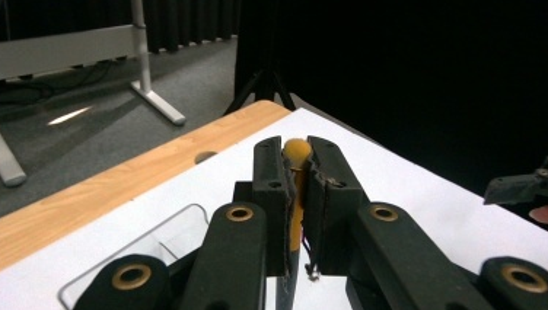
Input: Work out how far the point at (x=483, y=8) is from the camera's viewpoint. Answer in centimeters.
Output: 91.4 centimeters
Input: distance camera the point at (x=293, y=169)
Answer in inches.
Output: 3.7 inches
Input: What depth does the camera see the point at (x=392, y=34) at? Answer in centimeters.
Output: 112.3 centimeters
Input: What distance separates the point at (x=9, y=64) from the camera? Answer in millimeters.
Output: 1287 millimeters
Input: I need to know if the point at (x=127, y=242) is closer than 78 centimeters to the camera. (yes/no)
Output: yes
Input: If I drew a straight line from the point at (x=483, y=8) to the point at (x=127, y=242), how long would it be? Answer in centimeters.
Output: 107.8 centimeters
